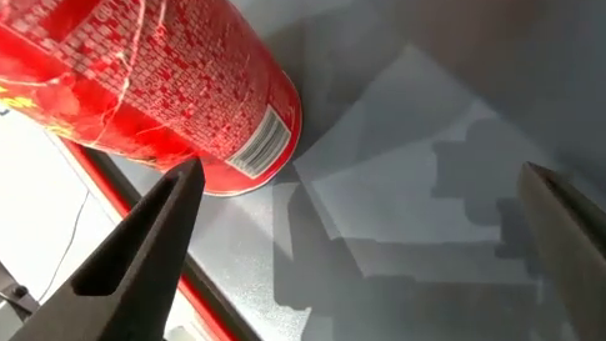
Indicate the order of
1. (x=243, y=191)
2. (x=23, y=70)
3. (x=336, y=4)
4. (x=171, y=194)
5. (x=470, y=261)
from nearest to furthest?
(x=23, y=70), (x=171, y=194), (x=470, y=261), (x=243, y=191), (x=336, y=4)

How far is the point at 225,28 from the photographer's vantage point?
0.122 meters

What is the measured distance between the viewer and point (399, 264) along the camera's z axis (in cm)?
17.6

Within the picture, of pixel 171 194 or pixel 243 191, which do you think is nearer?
pixel 171 194

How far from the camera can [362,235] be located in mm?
183

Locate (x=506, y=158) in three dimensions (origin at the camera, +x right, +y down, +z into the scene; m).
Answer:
(0.093, -0.006, 0.180)

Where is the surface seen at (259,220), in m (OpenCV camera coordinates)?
(-0.020, 0.024, 0.195)

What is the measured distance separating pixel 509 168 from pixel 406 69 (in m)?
0.069

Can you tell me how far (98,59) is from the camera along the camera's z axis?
9.0 centimetres

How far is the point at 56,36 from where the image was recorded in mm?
81

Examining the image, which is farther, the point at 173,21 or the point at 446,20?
the point at 446,20

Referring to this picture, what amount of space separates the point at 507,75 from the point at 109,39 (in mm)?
173

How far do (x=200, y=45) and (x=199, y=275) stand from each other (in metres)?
0.119

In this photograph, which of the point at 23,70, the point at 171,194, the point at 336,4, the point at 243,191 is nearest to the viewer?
the point at 23,70

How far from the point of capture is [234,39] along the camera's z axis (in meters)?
0.128

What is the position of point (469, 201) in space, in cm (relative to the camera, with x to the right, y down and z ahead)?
(7.5, 1.4, 17.7)

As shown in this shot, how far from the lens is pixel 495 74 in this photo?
192 mm

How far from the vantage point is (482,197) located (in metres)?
0.177

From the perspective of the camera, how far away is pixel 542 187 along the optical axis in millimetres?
106

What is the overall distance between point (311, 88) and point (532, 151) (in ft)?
0.361

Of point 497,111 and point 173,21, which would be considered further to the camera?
point 497,111

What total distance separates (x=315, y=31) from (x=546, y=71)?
11.7cm
